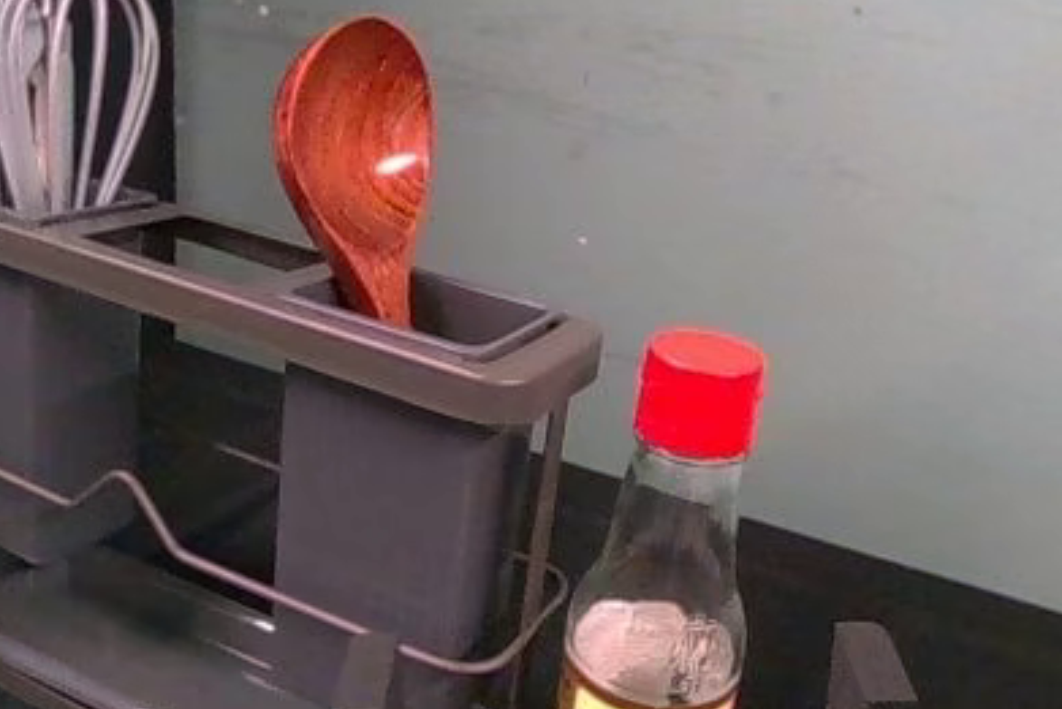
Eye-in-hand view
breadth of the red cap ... 3 centimeters
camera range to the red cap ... 25 centimeters
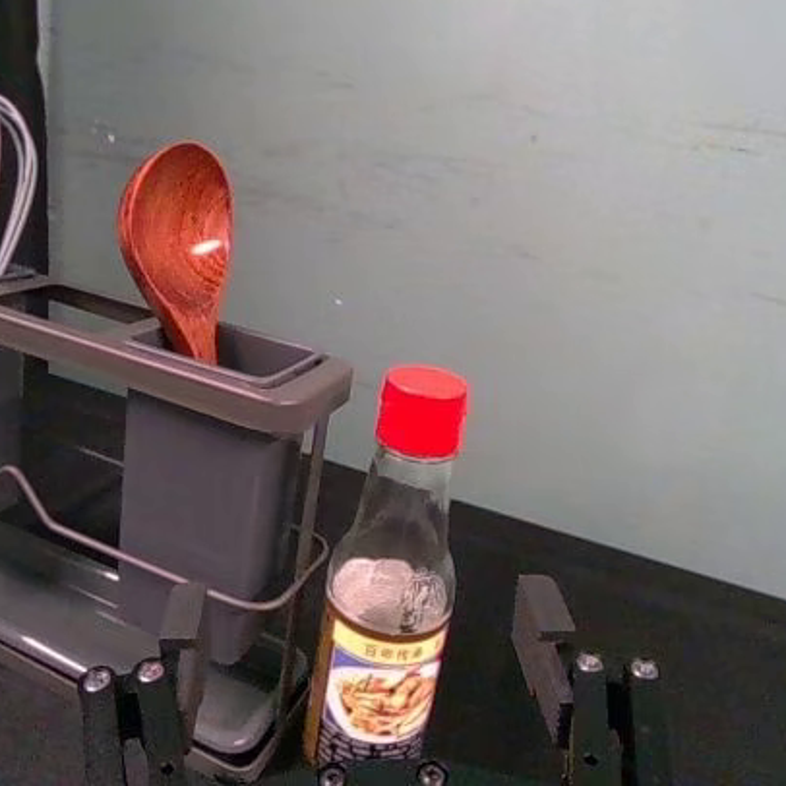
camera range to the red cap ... 25 centimeters
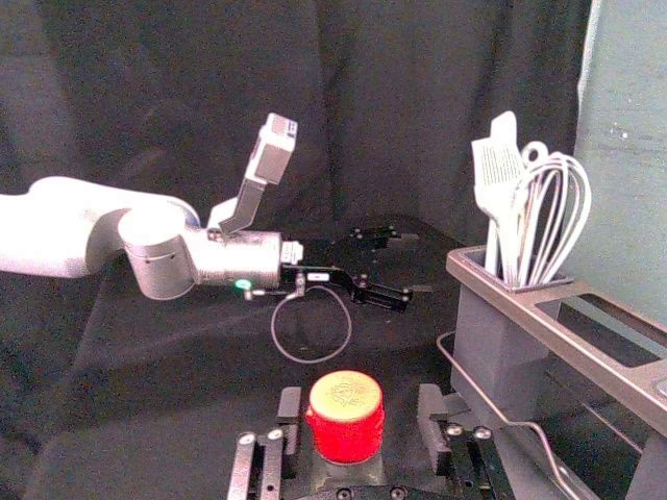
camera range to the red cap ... 15 centimeters
